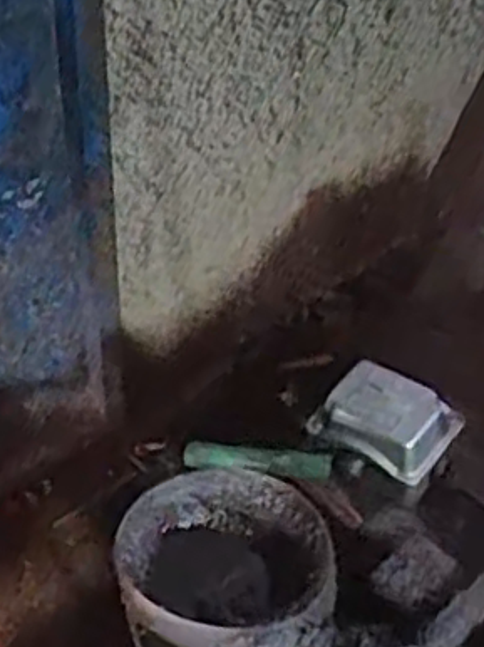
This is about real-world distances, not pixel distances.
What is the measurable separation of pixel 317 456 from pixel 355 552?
2.60 inches

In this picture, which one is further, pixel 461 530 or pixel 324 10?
pixel 324 10

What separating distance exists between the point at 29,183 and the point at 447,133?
2.315ft

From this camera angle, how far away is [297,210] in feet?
4.416

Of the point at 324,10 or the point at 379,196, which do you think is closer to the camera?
the point at 324,10

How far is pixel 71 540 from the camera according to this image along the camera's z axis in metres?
1.252

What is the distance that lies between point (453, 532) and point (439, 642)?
6.05 inches

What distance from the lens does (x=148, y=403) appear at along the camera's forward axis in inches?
58.53

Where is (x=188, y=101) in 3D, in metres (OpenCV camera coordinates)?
(-0.064, -0.265, 1.102)

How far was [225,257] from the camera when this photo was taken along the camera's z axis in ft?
4.287

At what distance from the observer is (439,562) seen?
0.515 meters

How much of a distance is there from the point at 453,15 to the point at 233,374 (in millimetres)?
618

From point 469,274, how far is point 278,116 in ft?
1.464

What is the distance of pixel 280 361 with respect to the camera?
4.839ft

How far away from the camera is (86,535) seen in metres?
1.246

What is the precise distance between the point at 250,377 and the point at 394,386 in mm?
846

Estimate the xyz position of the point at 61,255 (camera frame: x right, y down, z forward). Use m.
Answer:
(-0.210, -0.078, 1.064)

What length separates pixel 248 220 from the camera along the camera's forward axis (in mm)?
1319

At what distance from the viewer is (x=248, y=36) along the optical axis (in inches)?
43.10

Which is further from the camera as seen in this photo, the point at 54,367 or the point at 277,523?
the point at 54,367

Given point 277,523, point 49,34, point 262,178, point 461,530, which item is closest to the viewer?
point 277,523

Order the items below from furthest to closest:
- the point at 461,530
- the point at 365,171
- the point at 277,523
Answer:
the point at 365,171 → the point at 461,530 → the point at 277,523

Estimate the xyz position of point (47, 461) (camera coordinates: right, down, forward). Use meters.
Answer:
(-0.267, 0.190, 1.267)
